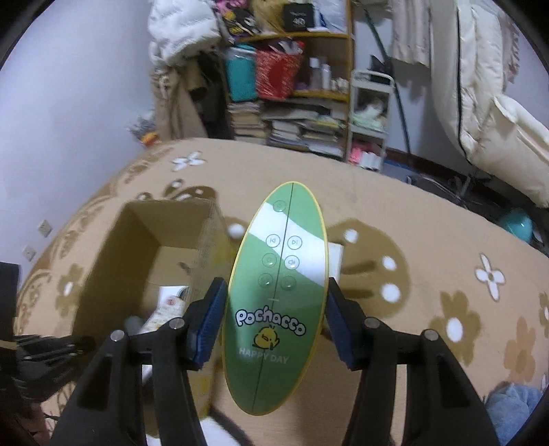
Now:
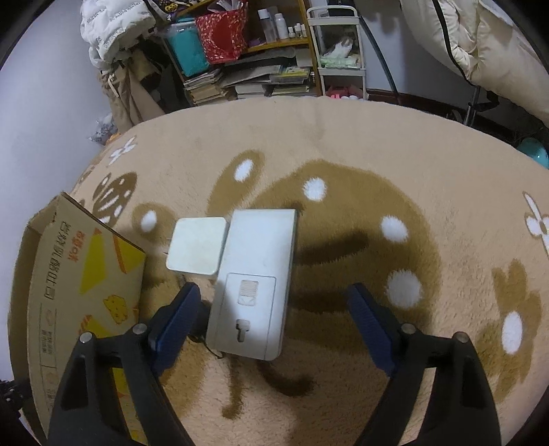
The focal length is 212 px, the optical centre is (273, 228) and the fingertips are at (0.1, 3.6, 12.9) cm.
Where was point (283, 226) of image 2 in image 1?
[334, 252]
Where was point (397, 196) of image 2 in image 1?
[393, 246]
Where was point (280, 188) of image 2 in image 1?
[331, 231]
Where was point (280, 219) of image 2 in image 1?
[334, 248]
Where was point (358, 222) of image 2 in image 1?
[371, 256]
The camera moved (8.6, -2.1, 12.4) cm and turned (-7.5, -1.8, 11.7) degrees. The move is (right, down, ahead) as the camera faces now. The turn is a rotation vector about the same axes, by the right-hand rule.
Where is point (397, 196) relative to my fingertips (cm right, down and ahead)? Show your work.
In image 1: (393, 246)
Lens distortion: too large to triangulate
Depth by eye ~ 14.9 cm
Right of the camera ~ 10.0 cm
Down from the camera ~ -2.6 cm
Offset = (right, down, depth) - fingertips = (10.0, -2.6, 14.9) - (0.1, 3.6, 12.9) = (9.9, -6.2, 2.0) cm
Is that point where the fingertips would close? no
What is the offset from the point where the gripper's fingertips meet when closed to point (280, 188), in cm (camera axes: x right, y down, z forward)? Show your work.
In image 1: (331, 231)
Lens distortion: small
Without the rotation = (331, 231) rotated by (7.5, 1.8, -11.7) degrees = (335, 190)
Shift in x = 335 - 280 = 55 px
Pixels from centre = 335 - 273 = 62 px
Depth = (focal length * move right - pixels from centre * move ahead) / shift = (212 * 8.6 - 62 * 12.4) / 55 = (1823.2 - 768.8) / 55 = 1054.4 / 55 = 19.2 cm
Right of the camera = (x - centre x) * depth / focal length = (280 - 273) * 19.2 / 212 = 0.6 cm
Down from the camera = (y - centre y) * depth / focal length = (188 - 228) * 19.2 / 212 = -3.6 cm
Offset = (right, down, depth) - fingertips = (0.6, -3.6, 19.2) - (0.1, 3.6, 12.9) = (0.5, -7.2, 6.3) cm
Is that point where the fingertips would close? no
